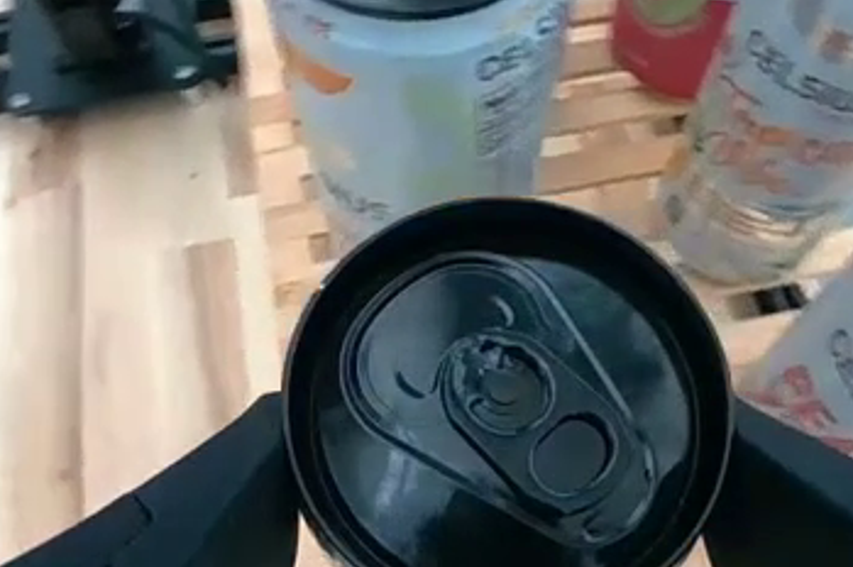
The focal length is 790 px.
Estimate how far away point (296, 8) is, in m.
0.133
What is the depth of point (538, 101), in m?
0.160
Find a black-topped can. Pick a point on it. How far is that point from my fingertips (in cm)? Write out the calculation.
Where the fingertips would meet: pixel (505, 422), depth ≈ 10.9 cm
Black-topped can: pixel (507, 419), depth ≈ 9.2 cm
Forward = object depth - fingertip depth = 9.2 - 10.9 = -1.7 cm
Right of the fingertips ≈ -0.1 cm
Down from the fingertips ≈ -0.3 cm
Straight-line distance = sqrt(forward^2 + right^2 + down^2) = sqrt((-1.7)^2 + (-0.1)^2 + (-0.3)^2) = 1.7 cm
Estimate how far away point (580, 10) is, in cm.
33.7
